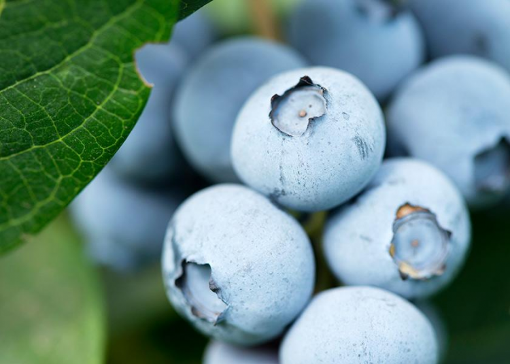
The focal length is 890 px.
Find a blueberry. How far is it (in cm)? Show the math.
Location: (237, 265)
Opposite edges: (191, 196), (281, 331)
Size in pixels = sqrt((281 - 191)**2 + (331 - 196)**2) = 162 px
True size ~ 1.5 cm
Depth = focal length * true size / size in pixels = 890 * 1.5 / 162 = 8.2 cm
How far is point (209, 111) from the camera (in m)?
0.097
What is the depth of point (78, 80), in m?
0.077
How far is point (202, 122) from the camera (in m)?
0.097
